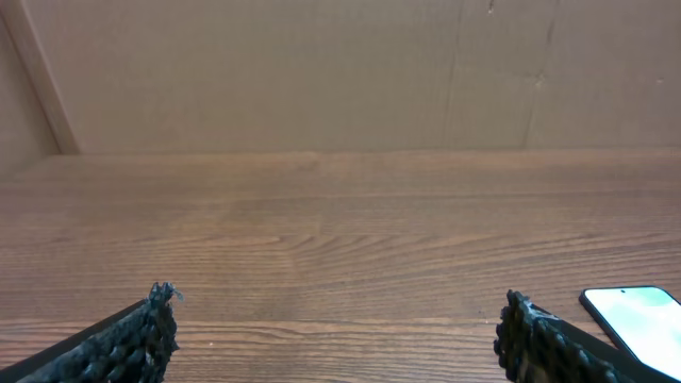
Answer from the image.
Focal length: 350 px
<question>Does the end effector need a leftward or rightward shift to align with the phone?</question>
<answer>Right</answer>
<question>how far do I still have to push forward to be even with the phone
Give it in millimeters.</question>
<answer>Around 146mm</answer>
